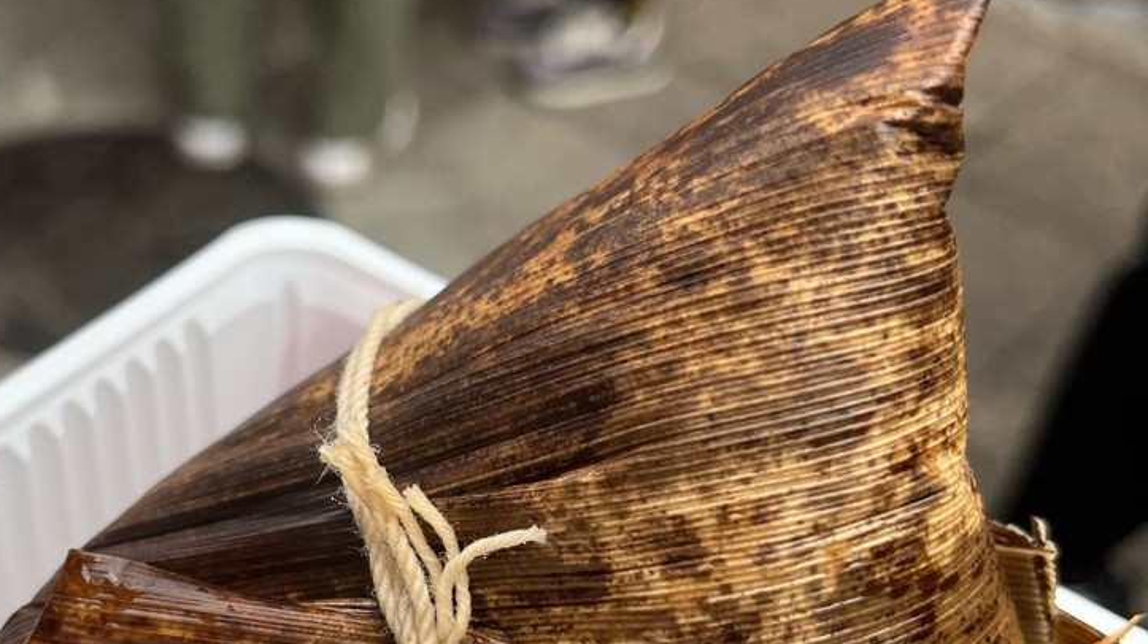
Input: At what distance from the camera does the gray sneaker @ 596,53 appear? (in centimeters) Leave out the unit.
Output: 327.0
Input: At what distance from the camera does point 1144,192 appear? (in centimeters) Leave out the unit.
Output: 305.2
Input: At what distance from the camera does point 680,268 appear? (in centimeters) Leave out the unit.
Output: 155.5
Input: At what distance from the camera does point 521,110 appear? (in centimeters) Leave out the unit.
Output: 323.0
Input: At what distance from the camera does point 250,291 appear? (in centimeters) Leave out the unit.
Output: 192.2
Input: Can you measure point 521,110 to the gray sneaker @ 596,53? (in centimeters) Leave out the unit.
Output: 15.2
